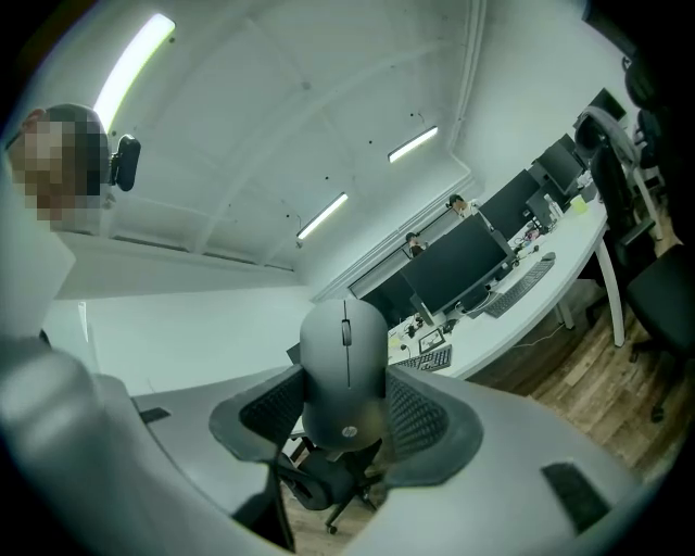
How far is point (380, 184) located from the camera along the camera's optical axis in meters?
3.709

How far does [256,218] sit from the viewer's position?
2.667 m

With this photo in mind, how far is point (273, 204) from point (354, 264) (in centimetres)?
218.2

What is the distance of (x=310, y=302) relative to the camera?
3985mm

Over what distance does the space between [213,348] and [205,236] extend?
170.4 centimetres

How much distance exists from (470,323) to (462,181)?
4089 mm

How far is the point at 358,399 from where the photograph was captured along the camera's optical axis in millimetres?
97

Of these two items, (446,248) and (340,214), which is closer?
(446,248)

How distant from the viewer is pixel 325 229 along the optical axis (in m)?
3.989

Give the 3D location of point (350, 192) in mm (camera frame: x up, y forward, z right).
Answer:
(2027, 3443, 69)

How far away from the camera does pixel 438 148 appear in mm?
3223

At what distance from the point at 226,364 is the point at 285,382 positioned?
7.102 feet

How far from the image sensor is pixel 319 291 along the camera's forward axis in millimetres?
4127

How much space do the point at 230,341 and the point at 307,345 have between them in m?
2.320

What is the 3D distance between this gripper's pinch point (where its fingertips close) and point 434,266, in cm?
88.7

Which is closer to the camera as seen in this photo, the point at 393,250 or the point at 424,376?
the point at 424,376

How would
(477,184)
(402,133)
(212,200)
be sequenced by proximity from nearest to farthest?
(212,200) → (402,133) → (477,184)

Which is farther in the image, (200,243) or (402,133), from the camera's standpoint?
(402,133)

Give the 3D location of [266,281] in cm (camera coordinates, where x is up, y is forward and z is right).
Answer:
(0.4, 323.4, -169.1)

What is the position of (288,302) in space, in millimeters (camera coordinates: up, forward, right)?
(-432, 3327, -1240)

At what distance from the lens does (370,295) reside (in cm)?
147.1

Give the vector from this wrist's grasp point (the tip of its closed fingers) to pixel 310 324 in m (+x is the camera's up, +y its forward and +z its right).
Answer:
(0.024, 0.002, -0.018)

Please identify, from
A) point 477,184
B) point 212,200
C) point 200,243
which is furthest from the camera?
point 477,184

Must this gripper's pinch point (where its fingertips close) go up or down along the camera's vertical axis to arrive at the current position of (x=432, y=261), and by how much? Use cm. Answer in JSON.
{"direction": "up", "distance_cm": 16.8}

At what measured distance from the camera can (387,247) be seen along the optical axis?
3.794 meters

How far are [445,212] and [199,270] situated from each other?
5.253 m

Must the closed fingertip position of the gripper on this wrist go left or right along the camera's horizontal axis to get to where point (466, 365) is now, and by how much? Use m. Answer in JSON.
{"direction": "right", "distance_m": 0.427}
